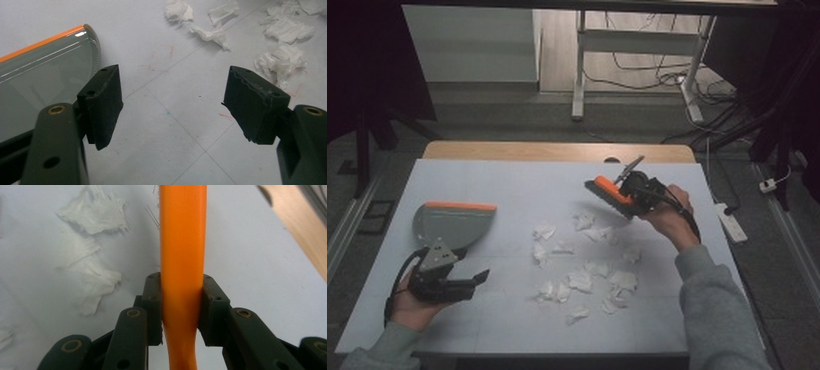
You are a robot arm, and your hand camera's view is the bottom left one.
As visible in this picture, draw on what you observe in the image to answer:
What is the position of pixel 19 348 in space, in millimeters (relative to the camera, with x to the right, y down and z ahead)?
(-117, 58, 136)

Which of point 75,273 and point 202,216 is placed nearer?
point 202,216

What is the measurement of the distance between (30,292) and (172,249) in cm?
13.6

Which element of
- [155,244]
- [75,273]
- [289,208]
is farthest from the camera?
[289,208]

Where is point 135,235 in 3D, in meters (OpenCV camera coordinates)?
(-0.028, -0.043, 0.172)

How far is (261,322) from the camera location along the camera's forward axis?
65mm

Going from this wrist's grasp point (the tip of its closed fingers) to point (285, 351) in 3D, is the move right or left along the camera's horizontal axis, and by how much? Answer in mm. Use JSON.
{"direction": "right", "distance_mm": 28}

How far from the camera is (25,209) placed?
14.9 centimetres

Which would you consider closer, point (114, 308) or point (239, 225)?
point (114, 308)

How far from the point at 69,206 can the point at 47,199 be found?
20mm

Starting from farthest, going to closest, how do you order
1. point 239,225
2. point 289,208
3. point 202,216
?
point 289,208 → point 239,225 → point 202,216

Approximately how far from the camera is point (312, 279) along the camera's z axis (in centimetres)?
22.9

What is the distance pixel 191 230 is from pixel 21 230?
0.509 feet

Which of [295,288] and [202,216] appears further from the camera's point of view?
[295,288]

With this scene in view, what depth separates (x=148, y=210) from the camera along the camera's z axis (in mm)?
179

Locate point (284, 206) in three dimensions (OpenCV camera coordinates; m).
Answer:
(0.184, -0.108, 0.252)

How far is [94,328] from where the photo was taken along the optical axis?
0.497 ft

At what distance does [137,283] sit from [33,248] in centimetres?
9.7

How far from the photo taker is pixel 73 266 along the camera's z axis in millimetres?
153

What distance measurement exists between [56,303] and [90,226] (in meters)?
0.08

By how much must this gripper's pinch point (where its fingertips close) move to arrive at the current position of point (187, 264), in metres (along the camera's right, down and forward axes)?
(0.003, -0.013, -0.030)

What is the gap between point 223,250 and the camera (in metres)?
0.20

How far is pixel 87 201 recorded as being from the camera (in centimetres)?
16.4

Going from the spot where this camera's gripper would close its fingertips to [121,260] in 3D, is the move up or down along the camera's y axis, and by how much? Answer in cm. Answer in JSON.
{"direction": "up", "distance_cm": 2.3}

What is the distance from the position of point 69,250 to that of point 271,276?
0.23 meters

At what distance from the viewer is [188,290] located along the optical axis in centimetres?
8.5

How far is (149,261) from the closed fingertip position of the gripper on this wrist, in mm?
68
